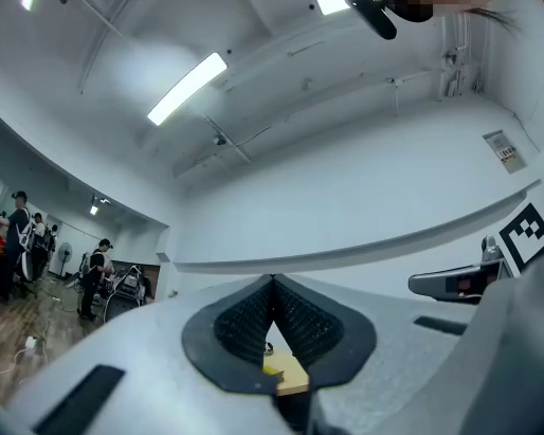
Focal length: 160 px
1. Which of these two is further from the camera: the spot at (247, 259), the spot at (180, 267)? Tell me briefly.
The spot at (180, 267) is more distant.
2. Of the spot at (359, 120) and the spot at (212, 145), which sits deeper in the scene? Tell me briefly.
The spot at (212, 145) is deeper.
3. Find the distance between the spot at (234, 96) and the spot at (194, 185). Tell me briefly.
About 2.14 m, straight-line.
4. The spot at (202, 274) from the spot at (359, 120), distance? Tell me briefly.
It's about 3.28 m.
